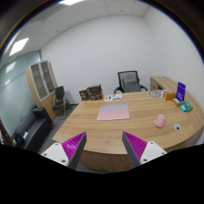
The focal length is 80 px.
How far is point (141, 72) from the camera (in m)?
1.723
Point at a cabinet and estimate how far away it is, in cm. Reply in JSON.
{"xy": [41, 80], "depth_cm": 175.6}
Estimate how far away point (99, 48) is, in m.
1.658
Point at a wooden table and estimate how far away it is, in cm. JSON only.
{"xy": [109, 132], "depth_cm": 48.7}
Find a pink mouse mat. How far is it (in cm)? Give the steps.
Location: (113, 113)
Edge pixels: (99, 114), (128, 111)
Size in the image = sqrt((128 - 99)^2 + (114 - 111)^2) = 29 px
Actual size ≈ 25.1 cm
Distance from the camera = focal length * actual size / size in the image = 80 * 25.1 / 29 = 69.2 cm
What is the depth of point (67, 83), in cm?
234.2
